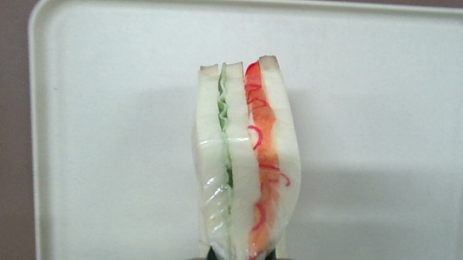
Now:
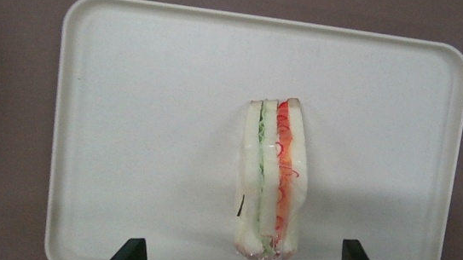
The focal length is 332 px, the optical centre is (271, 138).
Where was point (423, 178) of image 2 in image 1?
[454, 166]
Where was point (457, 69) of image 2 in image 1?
out of view
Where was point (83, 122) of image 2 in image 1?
[66, 137]
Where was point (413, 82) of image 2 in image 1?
[435, 58]
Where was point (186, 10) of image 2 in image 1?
out of view
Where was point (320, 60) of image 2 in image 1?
[327, 43]
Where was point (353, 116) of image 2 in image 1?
[370, 103]
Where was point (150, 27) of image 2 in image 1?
[129, 22]
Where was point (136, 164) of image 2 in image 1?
[129, 179]
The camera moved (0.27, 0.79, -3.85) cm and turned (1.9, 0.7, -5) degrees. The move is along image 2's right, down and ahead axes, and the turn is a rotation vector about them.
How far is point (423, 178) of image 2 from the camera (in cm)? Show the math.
In image 1: (454, 166)
Lens distortion: small
Corrected for the turn = (454, 166) rotated by (-1.9, -0.7, 5) degrees = (446, 193)
Disparity in x = 446 - 423 = 23 px
Pixels from centre = 446 - 271 = 175 px
Depth = (focal length * move right - pixels from centre * move ahead) / disparity = (332 * 0.27 - 175 * (-3.85)) / 23 = (89.64 - (-673.75)) / 23 = 763.39 / 23 = 33.2 cm
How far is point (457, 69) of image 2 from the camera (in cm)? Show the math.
In image 1: out of view, so can't triangulate
Depth ~ 32.0 cm
